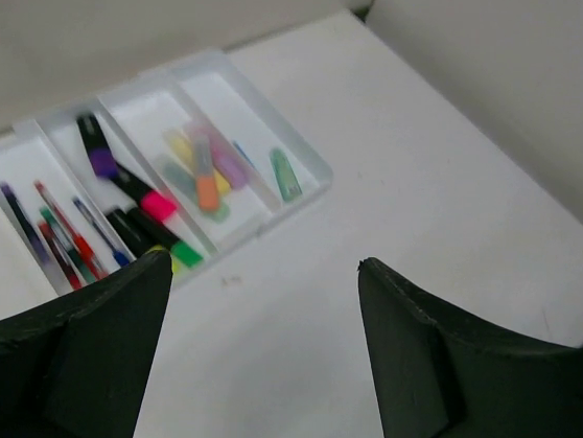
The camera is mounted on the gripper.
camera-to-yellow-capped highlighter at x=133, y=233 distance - 18.0 inches
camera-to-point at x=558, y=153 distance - 28.9 inches
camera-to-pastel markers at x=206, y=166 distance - 19.9 inches
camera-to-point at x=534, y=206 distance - 27.6 inches
